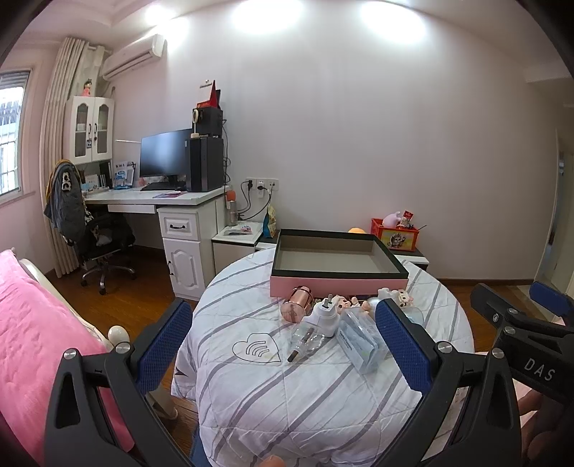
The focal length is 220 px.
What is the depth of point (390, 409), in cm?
18.1
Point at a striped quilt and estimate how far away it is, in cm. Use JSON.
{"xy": [287, 395], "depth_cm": 21.6}
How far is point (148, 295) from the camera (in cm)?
143.1
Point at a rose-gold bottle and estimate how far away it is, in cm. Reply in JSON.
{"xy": [296, 303], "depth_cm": 34.1}
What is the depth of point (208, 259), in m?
1.406
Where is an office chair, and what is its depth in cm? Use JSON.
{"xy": [97, 244], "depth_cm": 126.3}
